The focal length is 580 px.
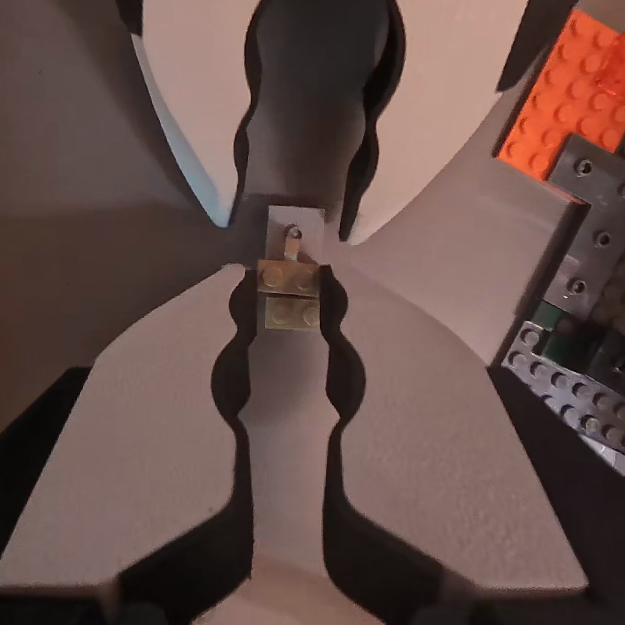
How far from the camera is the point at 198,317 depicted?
106 millimetres

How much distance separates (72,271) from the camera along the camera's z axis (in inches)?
6.67

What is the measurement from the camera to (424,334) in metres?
0.104

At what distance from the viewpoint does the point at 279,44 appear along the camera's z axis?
6.61 inches

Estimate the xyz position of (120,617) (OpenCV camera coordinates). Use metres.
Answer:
(-0.020, 0.031, 0.059)

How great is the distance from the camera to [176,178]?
170mm

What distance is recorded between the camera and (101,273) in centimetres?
17.1

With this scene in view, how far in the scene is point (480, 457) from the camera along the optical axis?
80mm

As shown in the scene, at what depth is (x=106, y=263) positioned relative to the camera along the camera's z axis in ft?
0.559

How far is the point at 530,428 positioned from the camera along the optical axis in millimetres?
85
